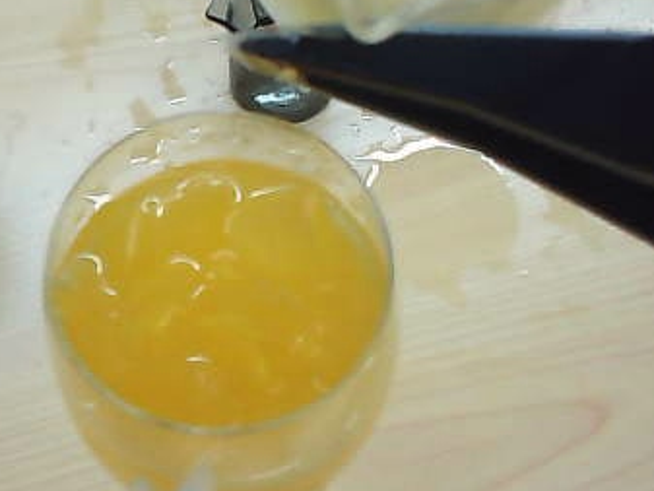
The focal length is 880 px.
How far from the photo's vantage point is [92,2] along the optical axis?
419 millimetres

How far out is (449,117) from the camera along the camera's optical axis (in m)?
0.125

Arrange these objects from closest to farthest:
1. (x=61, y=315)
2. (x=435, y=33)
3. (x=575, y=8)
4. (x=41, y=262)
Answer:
(x=435, y=33) < (x=61, y=315) < (x=41, y=262) < (x=575, y=8)

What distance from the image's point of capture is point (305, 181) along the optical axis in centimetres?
18.0

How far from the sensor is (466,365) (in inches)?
14.37

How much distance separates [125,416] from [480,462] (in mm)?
220

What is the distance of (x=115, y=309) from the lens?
163 millimetres

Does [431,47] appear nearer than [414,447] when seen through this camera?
Yes

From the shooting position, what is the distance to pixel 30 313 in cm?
35.5

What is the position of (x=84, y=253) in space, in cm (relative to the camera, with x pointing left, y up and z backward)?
(4.7, -0.2, -16.7)

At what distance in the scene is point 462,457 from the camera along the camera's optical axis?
1.151 ft

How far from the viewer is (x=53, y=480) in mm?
331

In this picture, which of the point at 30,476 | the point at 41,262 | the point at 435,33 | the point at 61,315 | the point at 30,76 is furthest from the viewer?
the point at 30,76

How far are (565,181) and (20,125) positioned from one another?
316 millimetres

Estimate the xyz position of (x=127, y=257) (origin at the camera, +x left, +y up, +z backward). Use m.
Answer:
(0.038, -0.002, -0.167)

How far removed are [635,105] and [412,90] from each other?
28 mm

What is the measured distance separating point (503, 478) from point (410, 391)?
4.6cm

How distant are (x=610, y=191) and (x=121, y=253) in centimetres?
8.9

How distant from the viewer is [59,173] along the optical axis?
1.248 ft

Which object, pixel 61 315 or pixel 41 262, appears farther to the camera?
pixel 41 262

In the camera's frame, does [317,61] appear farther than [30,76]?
No

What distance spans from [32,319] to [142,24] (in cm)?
15.5

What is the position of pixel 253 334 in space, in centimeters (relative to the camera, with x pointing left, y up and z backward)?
(1.4, -1.6, -16.3)
